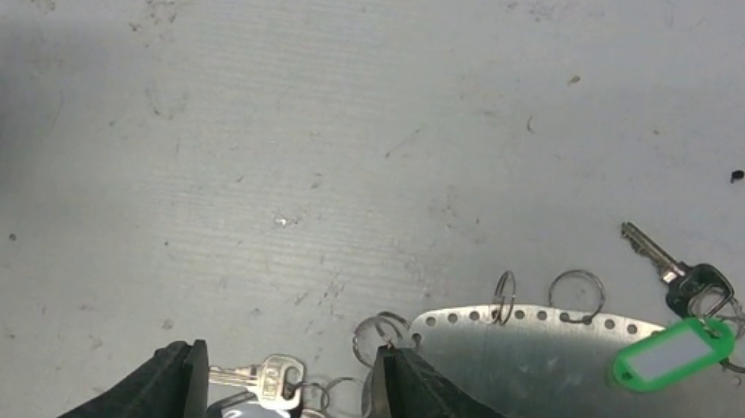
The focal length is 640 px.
### Would the green tag at <693, 342> mostly fit inside a crop of the image's left half? Return JSON.
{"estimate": "no"}

### Would at least one of these be false in the camera view: 'the tiny metal key at <697, 280> is left of the gripper', 'the gripper is right of the tiny metal key at <697, 280>'? Return JSON.
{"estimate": "yes"}

### If this photo were rotated 90 degrees counterclockwise, would the tiny metal key at <697, 280> end up nearer the top or bottom? Return JSON.
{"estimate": "top"}

